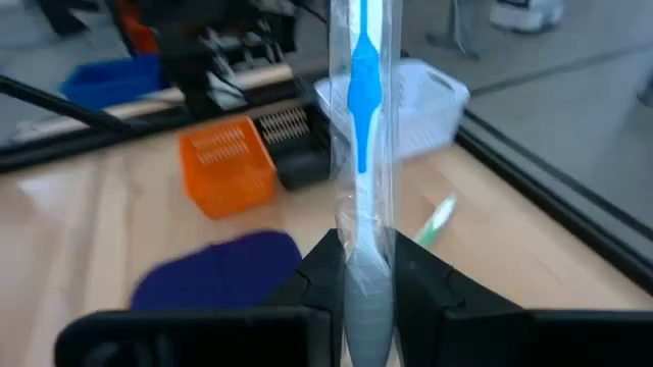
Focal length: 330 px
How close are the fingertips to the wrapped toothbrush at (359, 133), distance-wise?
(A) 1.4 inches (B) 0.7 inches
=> A
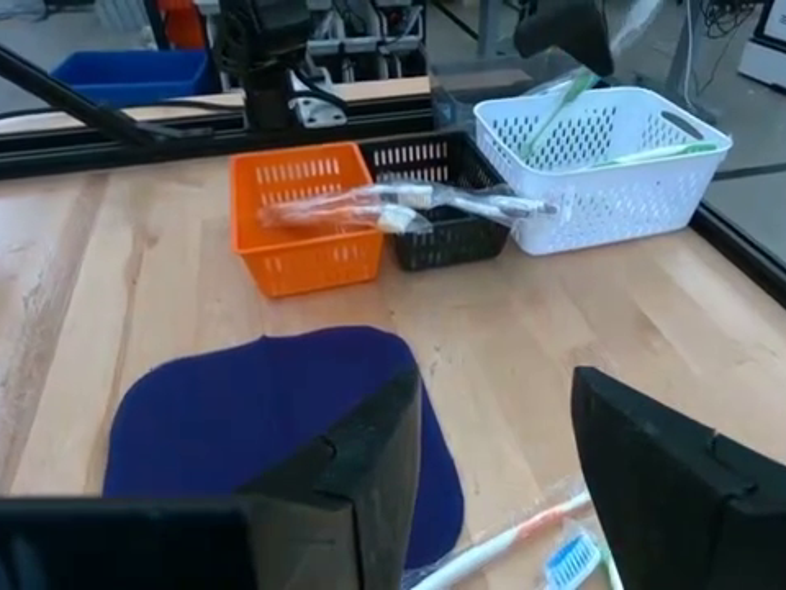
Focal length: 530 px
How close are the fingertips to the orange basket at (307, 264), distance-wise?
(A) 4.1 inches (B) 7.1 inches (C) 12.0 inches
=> C
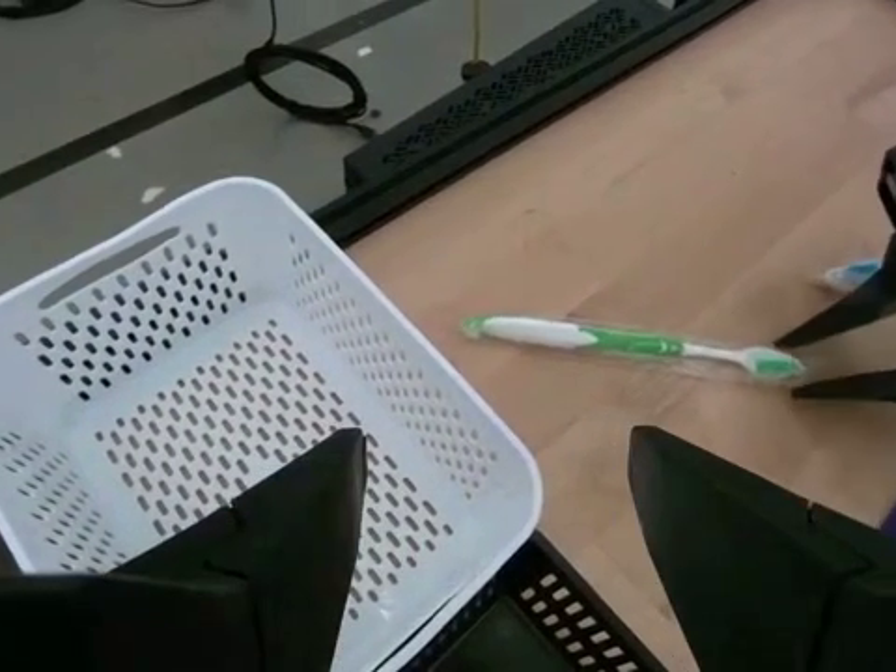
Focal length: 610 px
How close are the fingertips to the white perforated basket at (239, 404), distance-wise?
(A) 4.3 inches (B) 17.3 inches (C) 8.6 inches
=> C
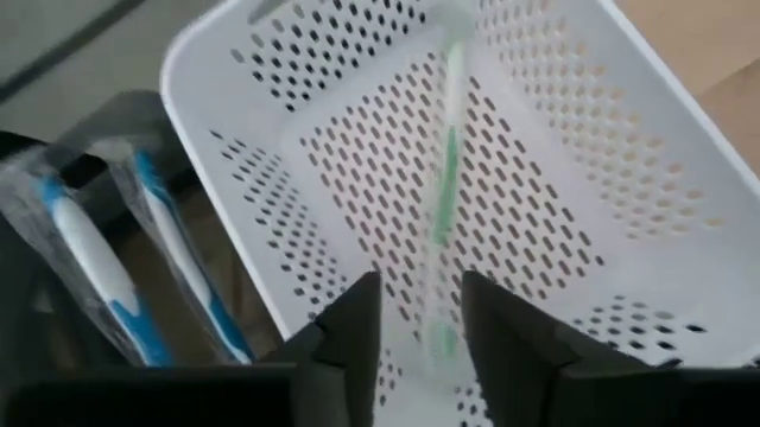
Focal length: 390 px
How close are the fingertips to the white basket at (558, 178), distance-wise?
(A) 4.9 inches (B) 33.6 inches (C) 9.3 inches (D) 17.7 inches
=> A
